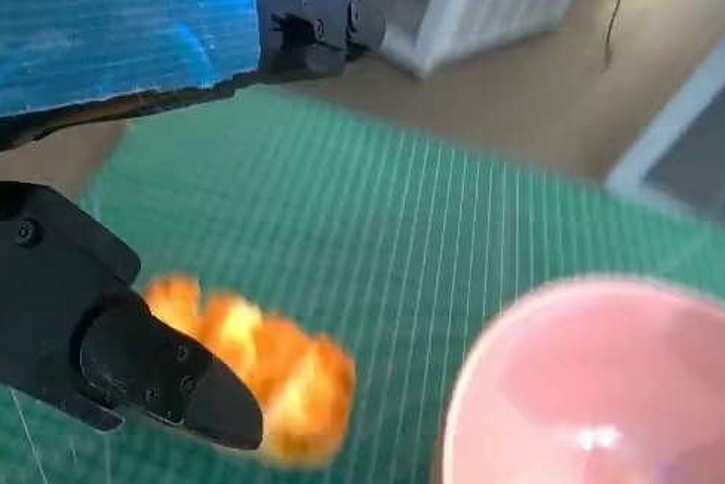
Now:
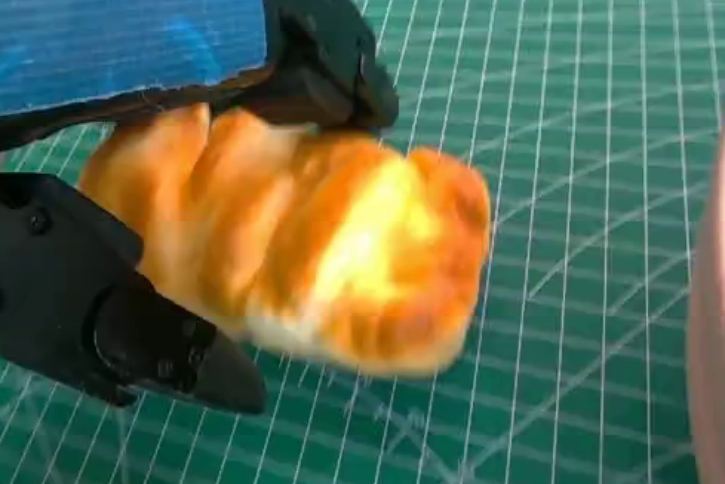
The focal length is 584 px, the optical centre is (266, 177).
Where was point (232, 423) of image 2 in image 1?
out of view
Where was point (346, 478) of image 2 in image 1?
out of view
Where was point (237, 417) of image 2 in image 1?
out of view
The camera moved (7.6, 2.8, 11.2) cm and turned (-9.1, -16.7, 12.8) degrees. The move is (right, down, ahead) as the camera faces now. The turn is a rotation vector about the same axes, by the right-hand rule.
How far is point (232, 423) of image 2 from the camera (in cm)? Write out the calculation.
Match in image 1: out of view, so can't triangulate
Estimated depth: about 15.5 cm
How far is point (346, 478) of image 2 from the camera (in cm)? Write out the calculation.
Match in image 1: out of view, so can't triangulate
Estimated depth: about 14.1 cm
